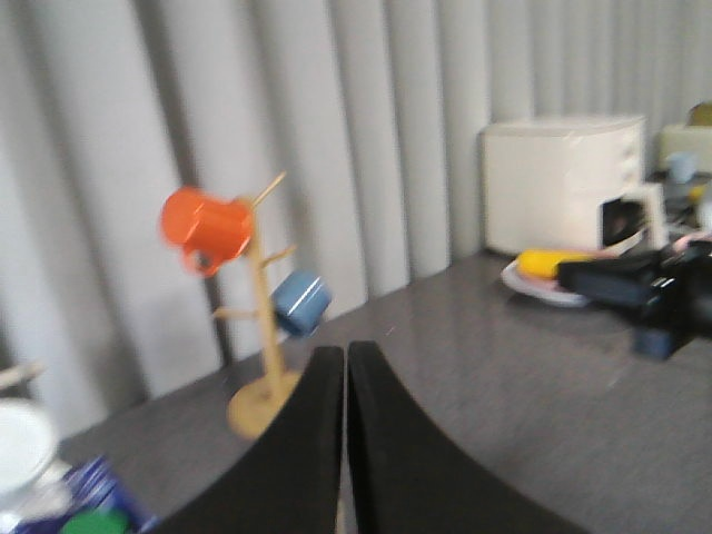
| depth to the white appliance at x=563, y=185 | 97.0 centimeters |
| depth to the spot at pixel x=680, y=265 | 35.3 centimeters |
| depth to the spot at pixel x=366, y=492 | 7.2 centimeters |
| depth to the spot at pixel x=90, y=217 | 65.0 centimeters |
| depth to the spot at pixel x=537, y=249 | 105.1 centimeters |
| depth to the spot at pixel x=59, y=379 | 64.9 centimeters |
